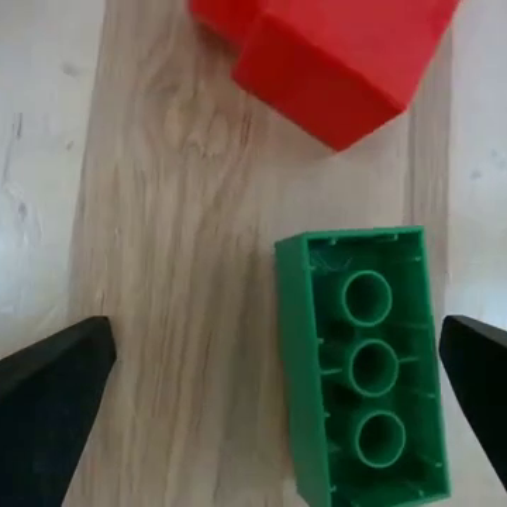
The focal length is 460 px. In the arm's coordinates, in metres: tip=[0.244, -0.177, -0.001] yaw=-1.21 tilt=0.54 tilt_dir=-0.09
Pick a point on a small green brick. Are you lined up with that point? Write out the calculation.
Small green brick: pixel (355, 304)
Going straight down, the gripper lands at: (283, 337)
Offset right in the image ≈ 0.017 m
Offset up in the image ≈ 0.008 m
Image right, in the arm's axes = (cos(yaw), sin(yaw)) = (cos(-1.21), sin(-1.21)) = (0.353, -0.936)
Image up, in the arm's axes = (-sin(yaw), cos(yaw)) = (0.936, 0.353)
Move = offset right × image right + offset up × image up = 0.017 × (0.353, -0.936) + 0.008 × (0.936, 0.353) = (0.013, -0.013) m
Goal = tip + move = (0.244, -0.177) + (0.013, -0.013) = (0.257, -0.190) m
Length of the move = √(0.013² + (-0.013)²) = 0.018 m
Lined up (within 0.02 m)? 0.018 < 0.02, so yes
